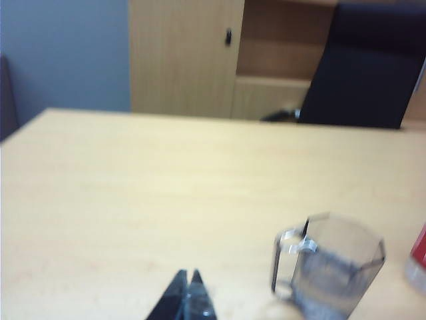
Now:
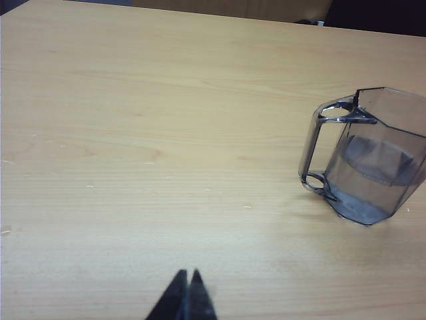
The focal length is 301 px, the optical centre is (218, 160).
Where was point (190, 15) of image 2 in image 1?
[182, 121]
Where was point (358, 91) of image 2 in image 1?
[308, 219]
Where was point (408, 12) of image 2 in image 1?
[370, 108]
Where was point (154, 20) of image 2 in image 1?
[151, 128]
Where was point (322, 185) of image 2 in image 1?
[291, 291]
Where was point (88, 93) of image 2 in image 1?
[95, 206]
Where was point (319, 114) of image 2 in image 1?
[279, 240]
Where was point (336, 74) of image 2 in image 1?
[306, 175]
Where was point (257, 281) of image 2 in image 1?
out of view
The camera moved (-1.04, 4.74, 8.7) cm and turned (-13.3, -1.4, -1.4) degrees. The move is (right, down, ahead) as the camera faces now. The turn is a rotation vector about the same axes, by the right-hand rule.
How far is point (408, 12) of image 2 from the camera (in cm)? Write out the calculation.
Match in image 1: (370, 108)
Lens distortion: small
Without the rotation = (370, 108) rotated by (13.3, 1.4, 1.4) degrees = (393, 35)
Parallax in y = 35 - 12 = 23 px
Pixels from centre = 35 - 160 = -125 px
Depth = (focal length * move down - pixels from centre * move ahead) / parallax = (301 * 4.74 - (-125) * 8.7) / 23 = (1426.74 - (-1087.5)) / 23 = 2514.24 / 23 = 109.3 cm
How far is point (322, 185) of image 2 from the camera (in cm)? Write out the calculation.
Match in image 1: (291, 291)
Lens distortion: small
Without the rotation = (291, 291) rotated by (13.3, 1.4, 1.4) degrees = (291, 216)
Parallax in x = 291 - 322 = -31 px
Pixels from centre = 291 - 218 = 73 px
Depth = (focal length * move right - pixels from centre * move ahead) / parallax = (301 * (-1.04) - 73 * 8.7) / (-31) = (-313.04 - 635.1) / (-31) = -948.14 / (-31) = 30.6 cm
